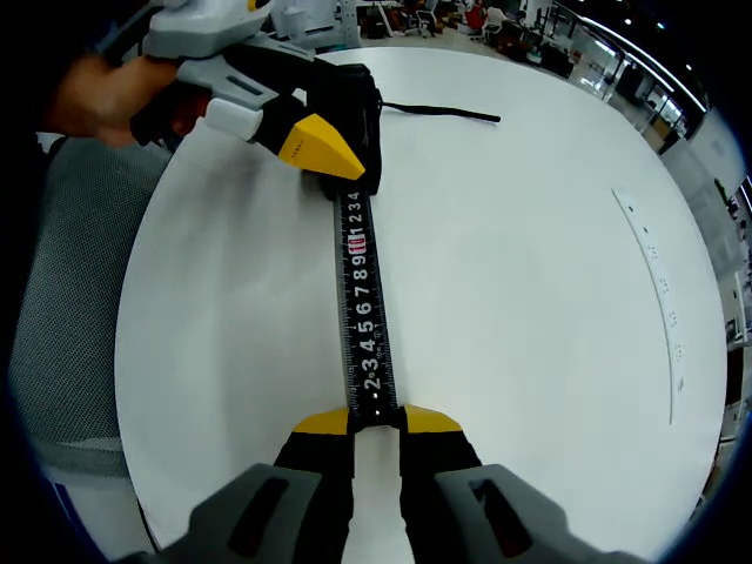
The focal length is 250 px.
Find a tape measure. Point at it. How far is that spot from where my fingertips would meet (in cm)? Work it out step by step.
Where the fingertips would meet: at (385, 402), depth ≈ 12.5 cm
Tape measure: at (367, 355), depth ≈ 11.8 cm
Forward = object depth - fingertip depth = 11.8 - 12.5 = -0.7 cm
Right of the fingertips ≈ -0.9 cm
Down from the fingertips ≈ -3.0 cm
Distance = sqrt(forward^2 + right^2 + down^2) = sqrt((-0.7)^2 + (-0.9)^2 + (-3.0)^2) = 3.2 cm
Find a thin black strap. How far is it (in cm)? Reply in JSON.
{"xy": [429, 111], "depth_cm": 20.9}
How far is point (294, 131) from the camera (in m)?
0.106
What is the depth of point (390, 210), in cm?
16.7
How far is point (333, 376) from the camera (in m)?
0.131
